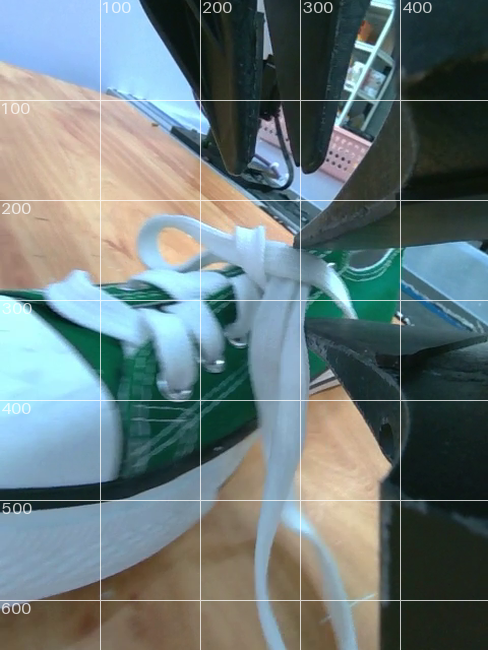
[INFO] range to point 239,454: 0.14 metres
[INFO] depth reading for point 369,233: 0.09 metres
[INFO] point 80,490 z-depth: 0.09 metres
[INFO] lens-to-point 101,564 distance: 0.10 metres
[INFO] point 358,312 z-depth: 0.20 metres
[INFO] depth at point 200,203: 0.39 metres
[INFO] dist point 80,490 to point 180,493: 0.03 metres
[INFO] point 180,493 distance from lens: 0.11 metres
